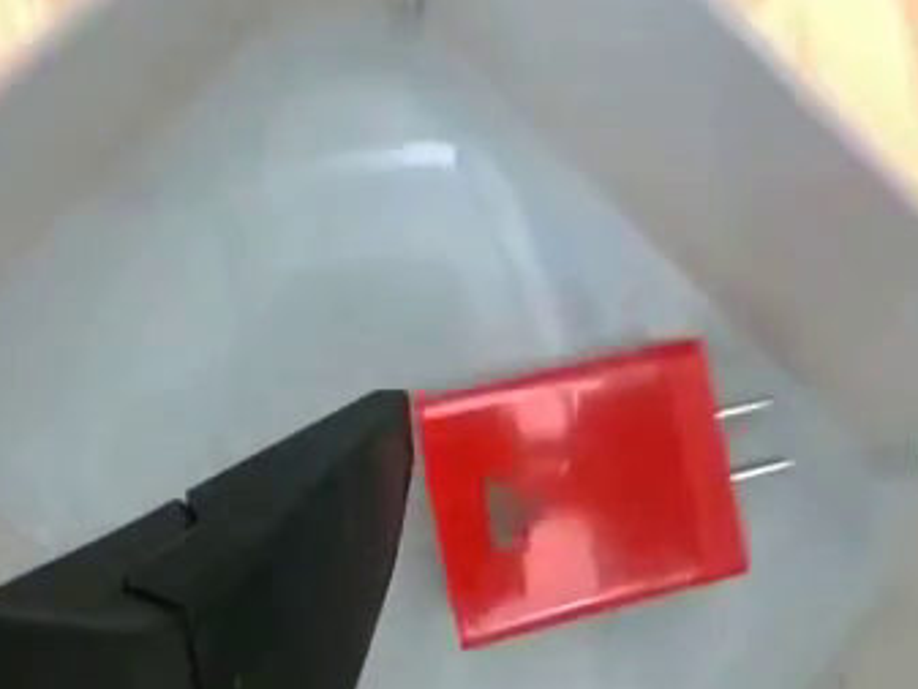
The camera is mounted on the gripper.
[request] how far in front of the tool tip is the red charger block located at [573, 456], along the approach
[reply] Approx. 0.041 m.
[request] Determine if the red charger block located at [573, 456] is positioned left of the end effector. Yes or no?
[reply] Yes.
